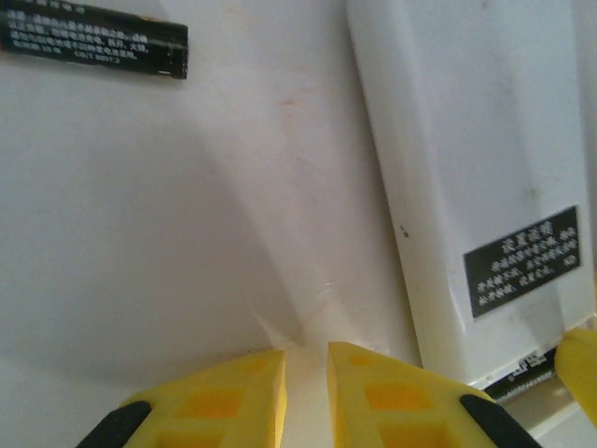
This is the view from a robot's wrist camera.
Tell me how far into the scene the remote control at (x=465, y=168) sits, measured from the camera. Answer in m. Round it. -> 0.08 m.
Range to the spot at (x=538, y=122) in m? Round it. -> 0.09 m.
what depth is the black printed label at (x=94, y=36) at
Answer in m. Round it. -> 0.06 m.
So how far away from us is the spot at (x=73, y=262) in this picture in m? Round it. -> 0.07 m.
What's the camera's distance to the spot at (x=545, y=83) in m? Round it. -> 0.08 m.
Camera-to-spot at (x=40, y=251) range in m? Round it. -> 0.07 m.
